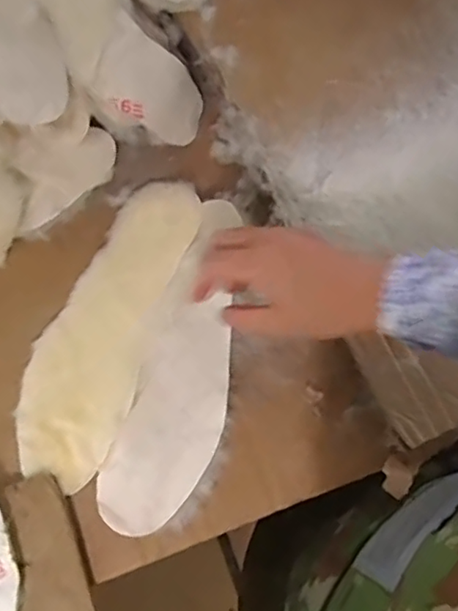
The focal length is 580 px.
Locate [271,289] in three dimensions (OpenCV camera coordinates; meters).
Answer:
(0.028, -0.011, 0.388)

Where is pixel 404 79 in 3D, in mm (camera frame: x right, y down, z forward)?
(157, -202, 520)

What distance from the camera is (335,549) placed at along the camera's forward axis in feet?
1.523

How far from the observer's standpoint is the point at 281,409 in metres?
0.490

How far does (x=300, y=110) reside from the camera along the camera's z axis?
19.90 inches

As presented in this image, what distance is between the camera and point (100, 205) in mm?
520

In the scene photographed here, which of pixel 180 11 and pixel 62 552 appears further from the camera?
pixel 180 11

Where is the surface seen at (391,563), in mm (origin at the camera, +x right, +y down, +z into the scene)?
(104, 166, 381)

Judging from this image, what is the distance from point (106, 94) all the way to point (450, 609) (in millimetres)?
430

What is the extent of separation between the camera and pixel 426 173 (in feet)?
1.644

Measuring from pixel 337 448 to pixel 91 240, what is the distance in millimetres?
277

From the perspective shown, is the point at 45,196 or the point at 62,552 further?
the point at 45,196

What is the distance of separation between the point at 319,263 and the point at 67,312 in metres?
0.226

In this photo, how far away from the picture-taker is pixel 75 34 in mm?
452

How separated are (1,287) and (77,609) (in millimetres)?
269

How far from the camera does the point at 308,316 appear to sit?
386 mm

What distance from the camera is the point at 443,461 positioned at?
49.8 cm

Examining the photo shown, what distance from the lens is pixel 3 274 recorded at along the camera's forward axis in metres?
0.510

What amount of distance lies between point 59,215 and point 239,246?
204mm

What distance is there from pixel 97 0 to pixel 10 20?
69mm
